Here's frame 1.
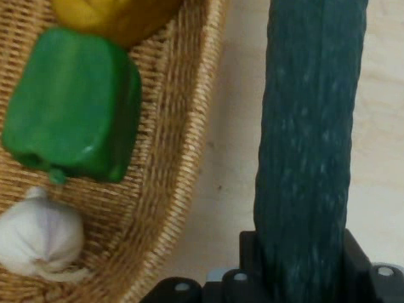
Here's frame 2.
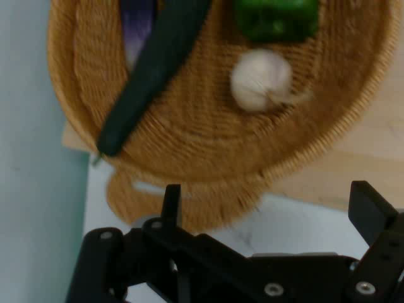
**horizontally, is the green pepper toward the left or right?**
right

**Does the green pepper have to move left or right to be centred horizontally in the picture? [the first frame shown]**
right

